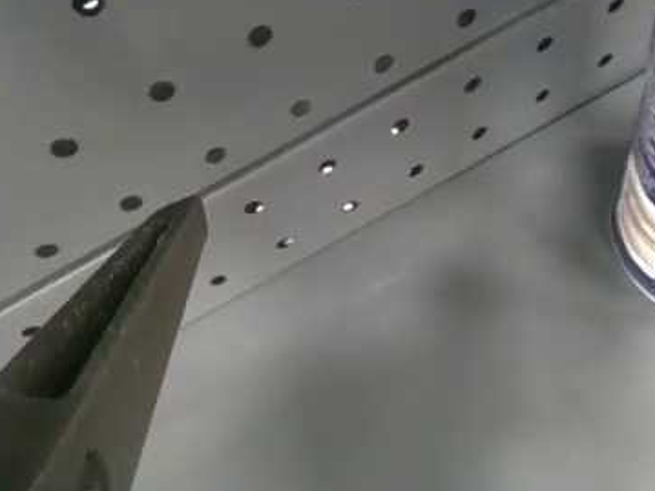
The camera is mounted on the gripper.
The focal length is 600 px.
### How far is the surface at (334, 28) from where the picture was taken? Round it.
About 14 cm from the camera.

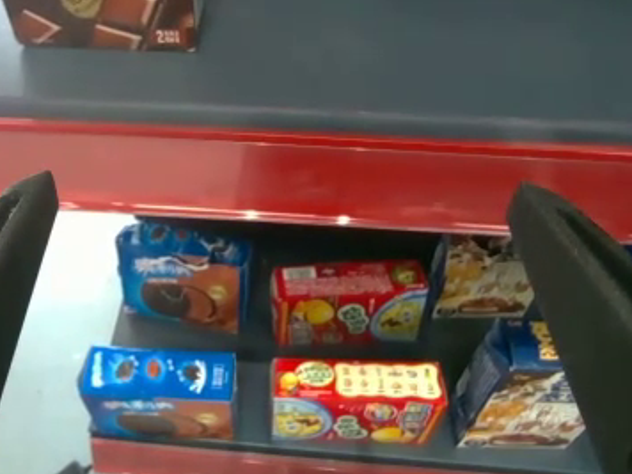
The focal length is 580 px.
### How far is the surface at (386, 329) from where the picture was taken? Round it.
About 61 cm from the camera.

